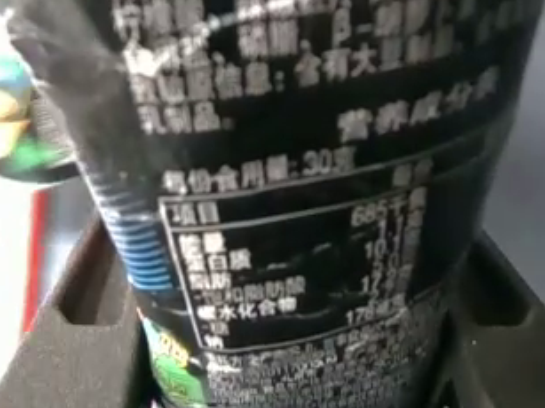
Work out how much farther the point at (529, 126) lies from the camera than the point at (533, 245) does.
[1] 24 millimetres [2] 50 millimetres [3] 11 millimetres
[2] 50 millimetres

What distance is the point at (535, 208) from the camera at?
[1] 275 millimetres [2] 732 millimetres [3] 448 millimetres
[1] 275 millimetres

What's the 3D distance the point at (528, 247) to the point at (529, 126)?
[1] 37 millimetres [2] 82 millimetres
[2] 82 millimetres

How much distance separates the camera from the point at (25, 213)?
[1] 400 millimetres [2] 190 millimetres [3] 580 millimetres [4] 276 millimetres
[4] 276 millimetres

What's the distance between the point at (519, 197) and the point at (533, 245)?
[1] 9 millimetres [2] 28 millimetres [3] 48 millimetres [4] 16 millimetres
[2] 28 millimetres

